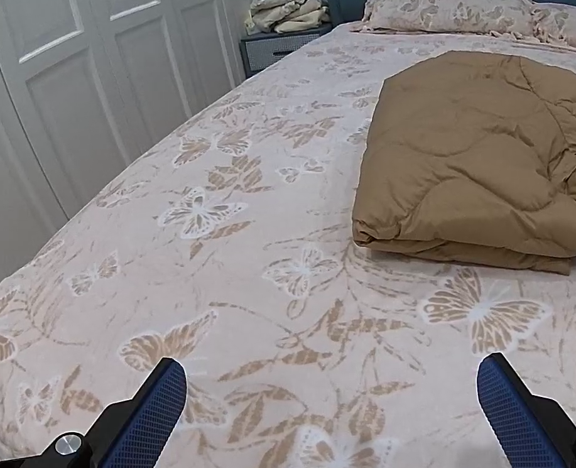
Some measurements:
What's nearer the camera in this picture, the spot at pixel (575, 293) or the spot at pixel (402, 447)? spot at pixel (402, 447)
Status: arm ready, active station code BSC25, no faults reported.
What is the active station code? The active station code is BSC25.
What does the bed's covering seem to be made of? It seems to be made of fabric.
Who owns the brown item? Can't tell from the photo.
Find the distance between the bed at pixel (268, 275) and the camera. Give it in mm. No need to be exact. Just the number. 381
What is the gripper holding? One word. Nothing
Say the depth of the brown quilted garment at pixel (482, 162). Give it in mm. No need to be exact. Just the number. 311
